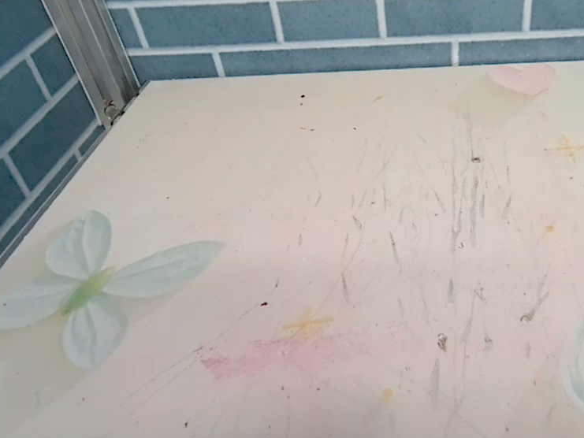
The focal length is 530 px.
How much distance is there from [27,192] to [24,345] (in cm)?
19.1

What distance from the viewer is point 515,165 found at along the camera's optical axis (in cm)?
31.4

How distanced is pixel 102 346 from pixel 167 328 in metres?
0.030

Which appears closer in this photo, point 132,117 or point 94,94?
point 132,117

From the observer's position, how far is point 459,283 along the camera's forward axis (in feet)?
0.851

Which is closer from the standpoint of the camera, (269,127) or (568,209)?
(568,209)

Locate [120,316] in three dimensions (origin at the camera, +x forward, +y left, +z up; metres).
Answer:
(0.300, 0.081, -0.045)

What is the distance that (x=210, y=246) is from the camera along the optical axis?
1.063 ft

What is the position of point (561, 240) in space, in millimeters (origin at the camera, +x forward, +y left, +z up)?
(262, -145, -12)

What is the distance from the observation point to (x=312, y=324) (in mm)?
266

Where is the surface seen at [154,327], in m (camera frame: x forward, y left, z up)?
(0.290, 0.063, -0.050)

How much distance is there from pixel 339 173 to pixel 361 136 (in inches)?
1.56

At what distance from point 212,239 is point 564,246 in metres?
0.199

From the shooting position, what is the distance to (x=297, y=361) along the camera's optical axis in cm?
25.2

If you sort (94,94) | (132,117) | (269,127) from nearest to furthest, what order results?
(269,127) → (132,117) → (94,94)

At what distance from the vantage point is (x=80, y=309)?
1.019 ft

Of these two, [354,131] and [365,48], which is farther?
[365,48]

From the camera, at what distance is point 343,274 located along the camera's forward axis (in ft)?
0.930

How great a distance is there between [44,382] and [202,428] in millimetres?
86

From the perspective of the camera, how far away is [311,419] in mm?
230

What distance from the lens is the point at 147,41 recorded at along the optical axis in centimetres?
51.9

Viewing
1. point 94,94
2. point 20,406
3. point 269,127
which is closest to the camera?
point 20,406

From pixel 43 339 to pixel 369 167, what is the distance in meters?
0.194
